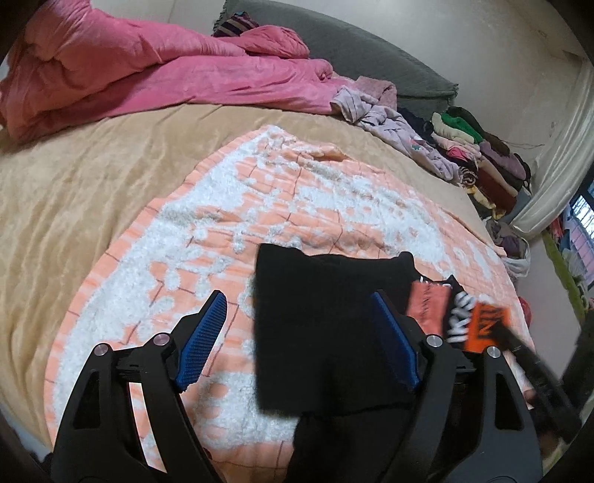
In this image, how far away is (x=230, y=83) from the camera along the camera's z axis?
21.95 inches

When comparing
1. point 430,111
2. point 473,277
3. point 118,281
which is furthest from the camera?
point 430,111

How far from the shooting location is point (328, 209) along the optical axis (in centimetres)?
36.0

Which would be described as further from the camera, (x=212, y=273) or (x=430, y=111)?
(x=430, y=111)

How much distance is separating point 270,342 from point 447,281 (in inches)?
12.46

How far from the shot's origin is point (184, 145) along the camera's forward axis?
0.363 metres

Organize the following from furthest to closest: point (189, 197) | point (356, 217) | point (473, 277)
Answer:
point (473, 277)
point (356, 217)
point (189, 197)

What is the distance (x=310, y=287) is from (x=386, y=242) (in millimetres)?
178

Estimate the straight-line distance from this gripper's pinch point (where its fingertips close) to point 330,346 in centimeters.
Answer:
9.3

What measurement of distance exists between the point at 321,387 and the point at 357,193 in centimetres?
35.0

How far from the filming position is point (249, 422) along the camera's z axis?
13.5 centimetres

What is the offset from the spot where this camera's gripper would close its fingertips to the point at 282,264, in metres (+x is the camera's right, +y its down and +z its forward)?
(-0.014, -0.007, 0.100)

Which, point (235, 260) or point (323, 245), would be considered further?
point (323, 245)

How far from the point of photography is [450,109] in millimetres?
1379

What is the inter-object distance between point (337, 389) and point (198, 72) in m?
0.776

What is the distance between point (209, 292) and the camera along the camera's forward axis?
0.205m

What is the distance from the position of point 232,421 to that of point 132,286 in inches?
5.97

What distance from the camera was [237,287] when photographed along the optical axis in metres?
0.219

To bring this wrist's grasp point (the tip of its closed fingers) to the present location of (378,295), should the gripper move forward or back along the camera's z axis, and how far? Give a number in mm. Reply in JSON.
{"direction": "back", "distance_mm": 23}

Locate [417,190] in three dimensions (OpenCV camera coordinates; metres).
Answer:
(0.358, -0.137, 0.605)

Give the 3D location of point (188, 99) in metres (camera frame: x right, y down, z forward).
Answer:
(-0.299, -0.378, 0.497)

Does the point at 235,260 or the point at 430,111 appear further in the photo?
the point at 430,111

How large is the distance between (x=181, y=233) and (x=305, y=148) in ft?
1.074

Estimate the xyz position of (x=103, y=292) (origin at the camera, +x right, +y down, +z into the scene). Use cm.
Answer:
(-18.5, 5.3, 15.6)

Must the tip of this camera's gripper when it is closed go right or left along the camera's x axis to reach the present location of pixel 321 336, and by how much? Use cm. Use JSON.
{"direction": "right", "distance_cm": 2.3}

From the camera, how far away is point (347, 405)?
0.504ft

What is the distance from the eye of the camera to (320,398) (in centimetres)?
15.6
